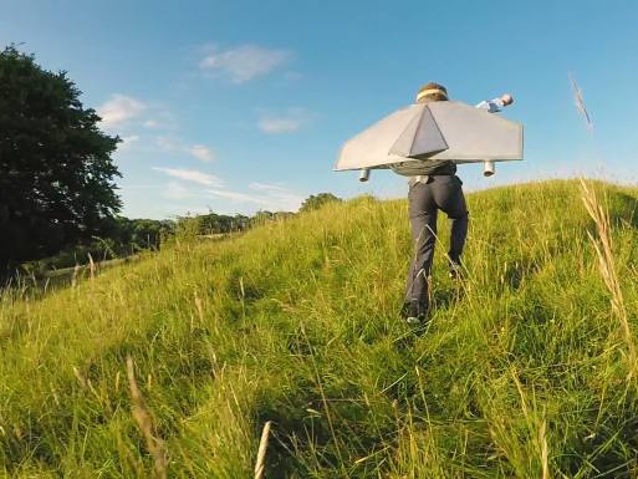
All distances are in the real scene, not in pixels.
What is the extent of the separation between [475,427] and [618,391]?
2.72ft

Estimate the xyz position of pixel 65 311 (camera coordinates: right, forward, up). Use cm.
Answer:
(-307, 545, -88)

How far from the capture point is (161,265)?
6.72 m

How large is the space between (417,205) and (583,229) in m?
2.98

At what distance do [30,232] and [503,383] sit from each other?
64.7 ft

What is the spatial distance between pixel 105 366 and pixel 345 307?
208 cm

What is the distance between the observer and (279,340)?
12.4 feet

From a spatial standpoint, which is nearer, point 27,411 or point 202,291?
point 27,411

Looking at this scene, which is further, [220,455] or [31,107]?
[31,107]

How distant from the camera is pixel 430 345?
125 inches

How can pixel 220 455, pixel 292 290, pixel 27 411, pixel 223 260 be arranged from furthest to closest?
pixel 223 260, pixel 292 290, pixel 27 411, pixel 220 455

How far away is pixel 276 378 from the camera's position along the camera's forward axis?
3.09 metres

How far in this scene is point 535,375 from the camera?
272 centimetres

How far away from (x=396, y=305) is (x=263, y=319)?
1.31 metres

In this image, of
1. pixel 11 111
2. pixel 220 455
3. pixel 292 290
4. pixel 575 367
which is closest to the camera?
pixel 220 455

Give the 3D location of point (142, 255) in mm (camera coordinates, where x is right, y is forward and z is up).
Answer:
(-3275, 8308, -301)

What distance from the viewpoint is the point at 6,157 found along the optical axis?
18.0 meters

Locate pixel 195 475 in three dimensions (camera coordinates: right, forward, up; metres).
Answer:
(-0.61, 2.22, -1.18)

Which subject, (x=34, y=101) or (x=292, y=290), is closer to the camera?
(x=292, y=290)

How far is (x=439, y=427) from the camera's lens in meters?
2.33

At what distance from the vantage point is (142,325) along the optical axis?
4.40m

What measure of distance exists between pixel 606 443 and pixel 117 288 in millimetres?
4719

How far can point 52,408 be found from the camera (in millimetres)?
3158
